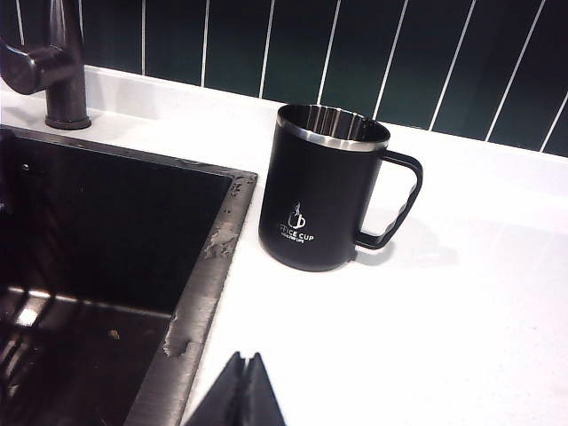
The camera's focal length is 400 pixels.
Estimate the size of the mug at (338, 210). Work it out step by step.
Actual size ≈ 12.4 cm
Opposite edges: (329, 268), (355, 114)
Apparent size = sqrt((355 - 329)^2 + (268 - 114)^2) = 156 px
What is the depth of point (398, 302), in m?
0.30
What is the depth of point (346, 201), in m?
0.28
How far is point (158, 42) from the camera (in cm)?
50.8
